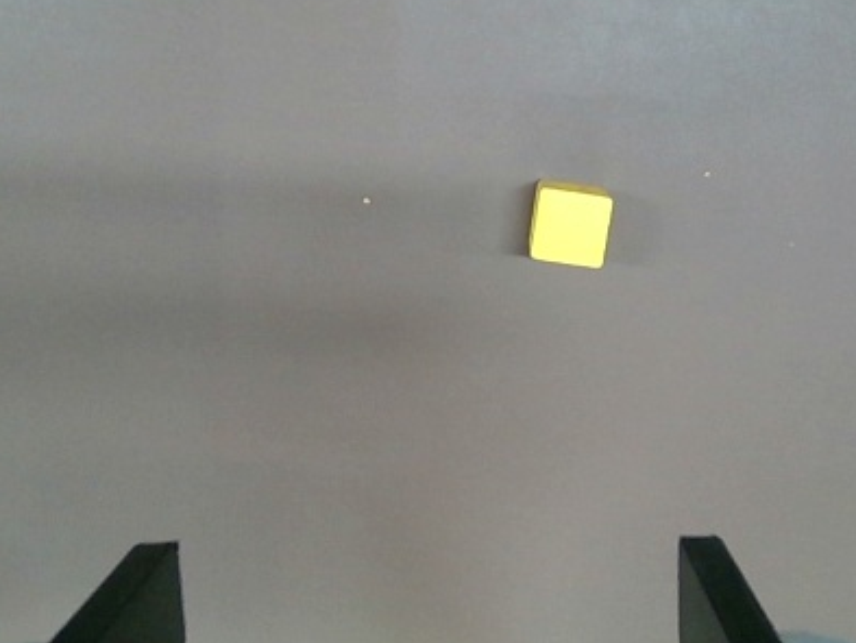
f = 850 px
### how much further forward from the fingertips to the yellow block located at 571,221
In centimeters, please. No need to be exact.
42

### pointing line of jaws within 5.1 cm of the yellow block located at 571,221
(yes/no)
no

